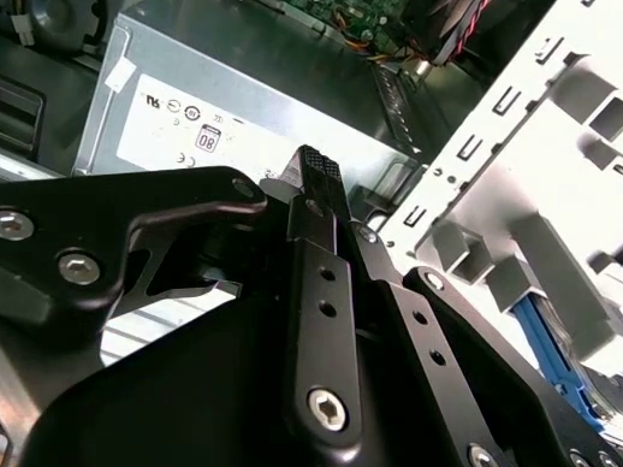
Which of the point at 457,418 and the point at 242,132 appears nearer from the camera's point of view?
the point at 457,418

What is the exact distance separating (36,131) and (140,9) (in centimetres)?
7.4

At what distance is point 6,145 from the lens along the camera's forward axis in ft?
0.675

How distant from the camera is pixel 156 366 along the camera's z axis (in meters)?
0.067

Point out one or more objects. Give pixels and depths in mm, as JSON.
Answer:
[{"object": "disk", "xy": [541, 340], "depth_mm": 380}, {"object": "grey slotted holder", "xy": [528, 183], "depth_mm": 393}]

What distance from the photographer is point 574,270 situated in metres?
0.352

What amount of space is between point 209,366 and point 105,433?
0.019 m

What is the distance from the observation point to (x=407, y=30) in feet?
0.748

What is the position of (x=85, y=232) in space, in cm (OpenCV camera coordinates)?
(-3.6, 0.0, 7.5)

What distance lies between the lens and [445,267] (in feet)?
1.317

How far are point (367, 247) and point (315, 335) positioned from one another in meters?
0.048

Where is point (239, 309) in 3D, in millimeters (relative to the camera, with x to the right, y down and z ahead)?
(-13, 14, 86)

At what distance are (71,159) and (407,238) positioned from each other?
0.570 feet

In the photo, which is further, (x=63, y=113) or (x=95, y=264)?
(x=63, y=113)

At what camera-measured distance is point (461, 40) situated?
0.179m

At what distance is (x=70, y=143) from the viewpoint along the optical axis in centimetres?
25.2

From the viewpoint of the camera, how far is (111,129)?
203 mm

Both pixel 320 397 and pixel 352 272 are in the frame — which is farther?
pixel 352 272
